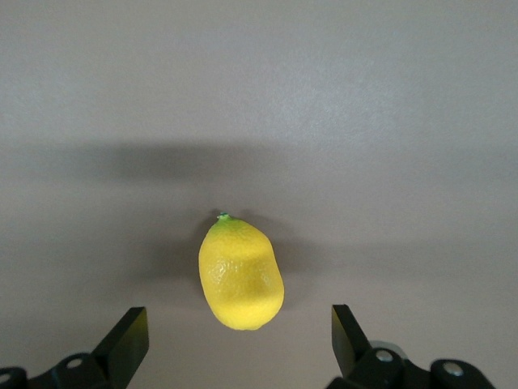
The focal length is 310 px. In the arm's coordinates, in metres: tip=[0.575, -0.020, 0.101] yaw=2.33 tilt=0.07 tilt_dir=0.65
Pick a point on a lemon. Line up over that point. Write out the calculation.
Lemon: at (239, 275)
Where the gripper would land: (245, 264)
Offset right in the picture ≈ -0.003 m
Offset up in the picture ≈ -0.006 m
Picture right, in the arm's axes = (cos(yaw), sin(yaw)) = (cos(2.33), sin(2.33)) = (-0.688, 0.725)
Picture up, in the arm's axes = (-sin(yaw), cos(yaw)) = (-0.725, -0.688)
Move = offset right × picture right + offset up × picture up = -0.003 × (-0.688, 0.725) + (-0.006) × (-0.725, -0.688) = (0.006, 0.002) m
Target = tip + move = (0.575, -0.020) + (0.006, 0.002) = (0.581, -0.018) m
Distance to move = √(0.006² + 0.002²) = 0.006 m
Already lined up (within 0.02 m)? 0.006 < 0.02, so yes
